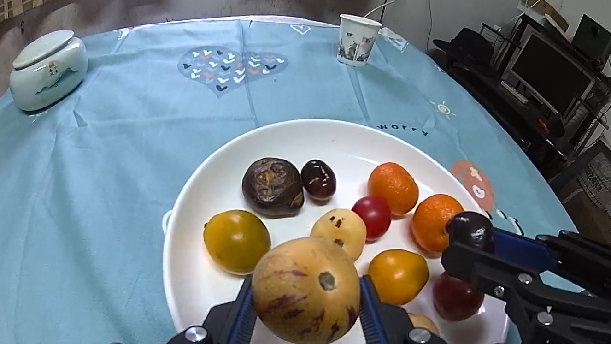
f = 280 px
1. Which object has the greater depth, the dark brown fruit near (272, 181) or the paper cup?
the paper cup
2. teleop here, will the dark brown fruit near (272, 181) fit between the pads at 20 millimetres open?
no
